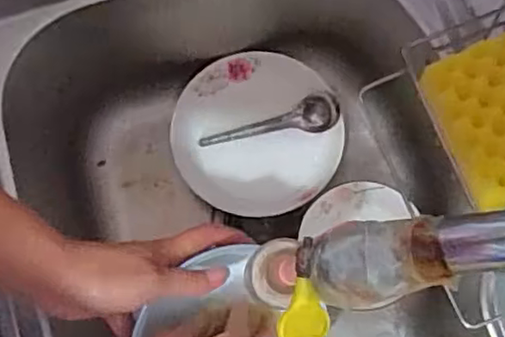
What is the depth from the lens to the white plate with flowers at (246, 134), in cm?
65.8
